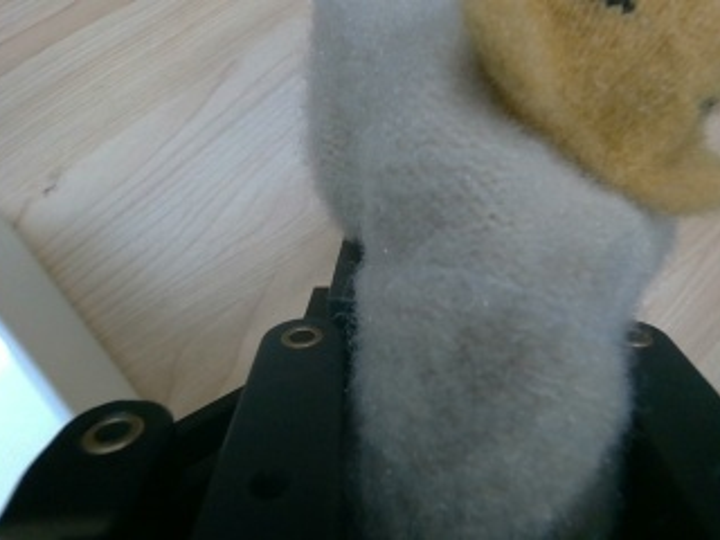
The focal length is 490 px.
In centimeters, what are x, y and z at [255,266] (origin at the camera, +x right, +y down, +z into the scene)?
(-4.8, -0.2, 23.4)

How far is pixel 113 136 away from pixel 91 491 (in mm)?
222

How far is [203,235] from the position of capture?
0.772 ft

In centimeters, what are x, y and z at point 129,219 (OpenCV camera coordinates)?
(-10.5, -2.3, 23.5)

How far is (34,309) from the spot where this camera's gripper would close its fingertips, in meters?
0.149

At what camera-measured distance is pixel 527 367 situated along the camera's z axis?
0.061 meters

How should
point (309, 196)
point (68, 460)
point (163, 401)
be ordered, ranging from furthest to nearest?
point (309, 196) → point (163, 401) → point (68, 460)

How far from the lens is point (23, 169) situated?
0.774 ft

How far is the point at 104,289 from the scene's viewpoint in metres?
0.228

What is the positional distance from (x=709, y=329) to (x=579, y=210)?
0.241 m

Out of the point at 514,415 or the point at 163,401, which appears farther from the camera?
the point at 163,401

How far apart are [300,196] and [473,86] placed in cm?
18.0

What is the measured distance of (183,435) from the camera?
0.231 ft

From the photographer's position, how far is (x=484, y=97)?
0.221ft

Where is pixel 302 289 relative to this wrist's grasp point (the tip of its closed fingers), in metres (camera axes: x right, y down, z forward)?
(-0.047, 0.007, 0.123)

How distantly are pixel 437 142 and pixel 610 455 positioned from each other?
1.88 inches

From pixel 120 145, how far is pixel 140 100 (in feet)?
0.081

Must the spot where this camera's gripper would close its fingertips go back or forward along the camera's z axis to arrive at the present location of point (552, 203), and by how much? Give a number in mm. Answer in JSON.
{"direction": "back", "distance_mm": 47}

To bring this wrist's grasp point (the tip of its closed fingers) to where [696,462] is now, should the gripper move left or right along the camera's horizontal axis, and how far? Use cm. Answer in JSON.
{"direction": "right", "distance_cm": 1.7}

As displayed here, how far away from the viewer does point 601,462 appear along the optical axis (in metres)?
0.061

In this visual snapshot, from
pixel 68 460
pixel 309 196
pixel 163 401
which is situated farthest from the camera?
pixel 309 196

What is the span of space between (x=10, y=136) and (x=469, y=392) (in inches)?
10.18

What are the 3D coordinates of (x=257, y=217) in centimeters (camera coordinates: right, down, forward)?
(-4.8, -2.5, 23.9)

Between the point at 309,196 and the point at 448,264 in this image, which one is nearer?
the point at 448,264

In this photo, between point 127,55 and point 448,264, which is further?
point 127,55

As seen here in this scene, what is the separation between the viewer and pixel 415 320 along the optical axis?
0.066 meters

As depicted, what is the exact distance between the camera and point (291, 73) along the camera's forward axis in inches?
9.96
